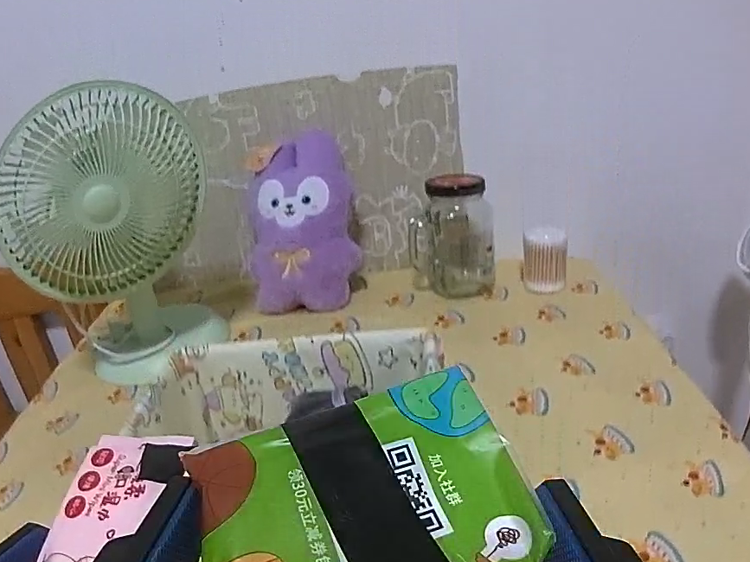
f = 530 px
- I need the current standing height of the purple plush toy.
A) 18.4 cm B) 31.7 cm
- A) 18.4 cm
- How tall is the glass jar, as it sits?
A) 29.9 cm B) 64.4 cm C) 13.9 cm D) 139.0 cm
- C) 13.9 cm
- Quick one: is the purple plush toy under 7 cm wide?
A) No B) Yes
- A) No
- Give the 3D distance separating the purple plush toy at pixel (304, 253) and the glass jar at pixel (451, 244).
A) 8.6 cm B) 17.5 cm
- B) 17.5 cm
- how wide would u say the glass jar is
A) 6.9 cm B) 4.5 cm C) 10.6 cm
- C) 10.6 cm
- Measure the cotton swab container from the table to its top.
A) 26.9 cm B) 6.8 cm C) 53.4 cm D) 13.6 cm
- B) 6.8 cm
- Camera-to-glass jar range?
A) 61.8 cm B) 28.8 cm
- A) 61.8 cm
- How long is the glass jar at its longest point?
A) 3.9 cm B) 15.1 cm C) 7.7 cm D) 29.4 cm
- B) 15.1 cm
